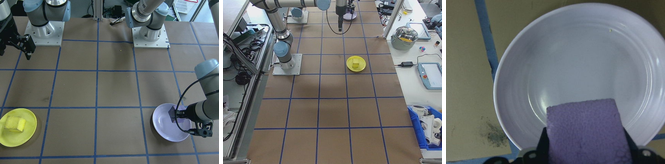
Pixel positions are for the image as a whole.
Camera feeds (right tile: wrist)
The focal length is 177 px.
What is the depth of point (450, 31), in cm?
18.0
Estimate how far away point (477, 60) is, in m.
0.193
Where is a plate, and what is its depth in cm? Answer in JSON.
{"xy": [591, 57], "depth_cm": 20.1}
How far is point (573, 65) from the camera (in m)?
0.203
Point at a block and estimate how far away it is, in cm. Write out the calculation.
Pixel: (585, 130)
Edges: (547, 136), (624, 131)
Size in the image = sqrt((624 - 547)^2 + (136 - 131)^2) = 77 px
Physical size: about 5.4 cm
Distance from the camera = focal length * physical size / size in the image = 177 * 5.4 / 77 = 12.4 cm
